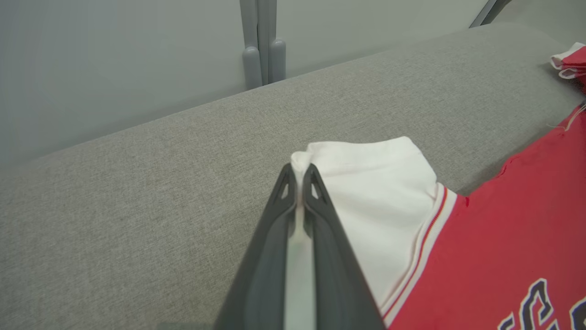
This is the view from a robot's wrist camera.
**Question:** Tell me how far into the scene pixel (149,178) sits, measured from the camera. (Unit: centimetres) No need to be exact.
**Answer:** 19cm

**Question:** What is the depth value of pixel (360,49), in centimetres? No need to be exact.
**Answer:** 67cm

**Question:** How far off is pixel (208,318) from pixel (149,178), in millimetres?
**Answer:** 119mm

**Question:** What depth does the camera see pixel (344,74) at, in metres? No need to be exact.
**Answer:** 0.29m

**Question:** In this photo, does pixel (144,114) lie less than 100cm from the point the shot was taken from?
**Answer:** yes

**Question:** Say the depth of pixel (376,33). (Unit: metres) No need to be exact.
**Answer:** 0.65m

